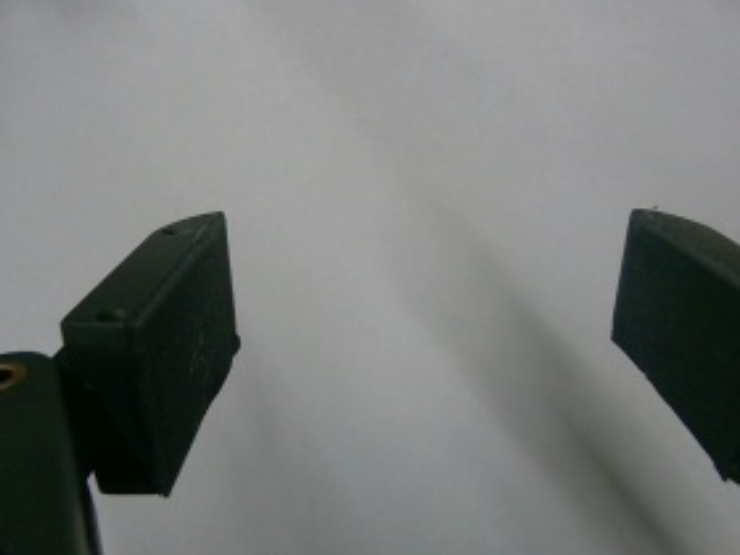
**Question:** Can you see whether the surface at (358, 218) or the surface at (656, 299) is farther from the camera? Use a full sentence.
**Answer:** Of the surface at (358, 218) and the surface at (656, 299), the one with the larger depth is the surface at (358, 218).

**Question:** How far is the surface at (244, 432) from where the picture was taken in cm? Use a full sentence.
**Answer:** Measured from the camera, the surface at (244, 432) is 15.3 centimeters away.

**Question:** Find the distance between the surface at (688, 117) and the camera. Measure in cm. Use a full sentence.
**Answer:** The depth at the surface at (688, 117) is 15.5 centimeters.

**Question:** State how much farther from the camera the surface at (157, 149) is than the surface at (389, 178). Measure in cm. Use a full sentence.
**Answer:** The surface at (157, 149) is more remote from the camera than the surface at (389, 178) by 3.1 centimeters.

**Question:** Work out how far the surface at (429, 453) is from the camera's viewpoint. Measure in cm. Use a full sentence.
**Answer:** In camera coordinates, the surface at (429, 453) has a depth of 13.9 centimeters.

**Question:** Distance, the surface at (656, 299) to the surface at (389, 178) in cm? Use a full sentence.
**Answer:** As the crow flies, the surface at (656, 299) to the surface at (389, 178) is 9.7 centimeters.

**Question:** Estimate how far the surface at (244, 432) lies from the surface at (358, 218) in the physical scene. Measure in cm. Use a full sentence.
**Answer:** In the real scene, the surface at (358, 218) and the surface at (244, 432) are separated by 6.8 centimeters, point to point.

